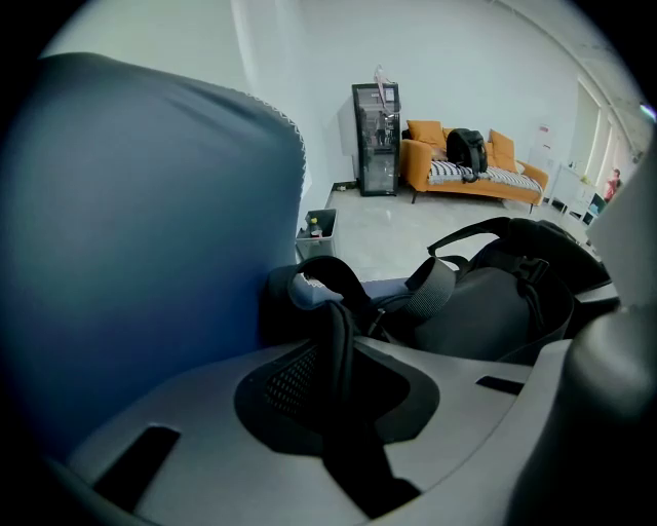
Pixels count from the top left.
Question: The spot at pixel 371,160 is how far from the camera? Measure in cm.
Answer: Approximately 124.2 centimeters

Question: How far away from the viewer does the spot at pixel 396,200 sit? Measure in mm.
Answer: Approximately 1352 millimeters

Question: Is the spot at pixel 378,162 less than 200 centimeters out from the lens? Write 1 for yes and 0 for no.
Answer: 1

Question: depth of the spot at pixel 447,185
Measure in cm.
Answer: Approximately 103.6 centimeters

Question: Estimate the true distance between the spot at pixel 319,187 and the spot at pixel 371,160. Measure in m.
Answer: Approximately 0.622 meters

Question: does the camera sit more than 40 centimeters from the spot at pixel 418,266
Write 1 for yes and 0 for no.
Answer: 1

